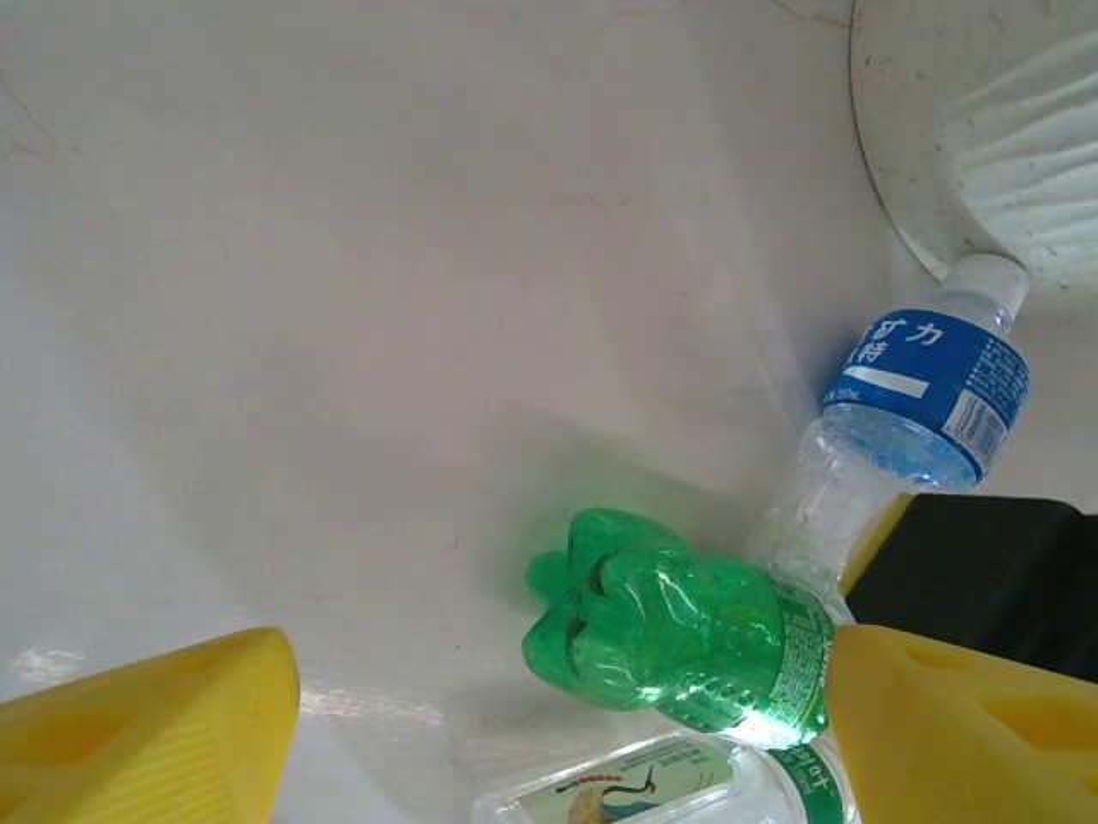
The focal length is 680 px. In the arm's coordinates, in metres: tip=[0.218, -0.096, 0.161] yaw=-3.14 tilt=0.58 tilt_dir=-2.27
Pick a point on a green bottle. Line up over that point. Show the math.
Green bottle: at (711, 642)
Where the gripper would land: (392, 509)
Error right in the image: about 0.086 m
Error up in the image: about -0.037 m
Image right, in the arm's axes = (cos(yaw), sin(yaw)) = (cos(-3.14), sin(-3.14)) = (-1.000, -0.002)
Image up, in the arm's axes = (-sin(yaw), cos(yaw)) = (0.002, -1.000)
Move = error right * image right + error up * image up = 0.086 * (-1.000, -0.002) + (-0.037) * (0.002, -1.000) = (-0.086, 0.037) m
Target = tip + move = (0.218, -0.096) + (-0.086, 0.037) = (0.132, -0.059) m
Distance to move = sqrt((-0.086)^2 + 0.037^2) = 0.094 m
Lined up to begin with (within 0.02 m)? 0.094 >= 0.02, so no
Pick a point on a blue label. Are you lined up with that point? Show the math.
Blue label: at (929, 368)
Where the gripper would land: (392, 509)
Error right in the image: about 0.184 m
Error up in the image: about 0.047 m
Image right, in the arm's axes = (cos(yaw), sin(yaw)) = (cos(-3.14), sin(-3.14)) = (-1.000, -0.002)
Image up, in the arm's axes = (-sin(yaw), cos(yaw)) = (0.002, -1.000)
Move = error right * image right + error up * image up = 0.184 * (-1.000, -0.002) + 0.047 * (0.002, -1.000) = (-0.184, -0.047) m
Target = tip + move = (0.218, -0.096) + (-0.184, -0.047) = (0.034, -0.143) m
Distance to move = sqrt((-0.184)^2 + (-0.047)^2) = 0.190 m
Lined up (within 0.02 m)? 0.190 >= 0.02, so no
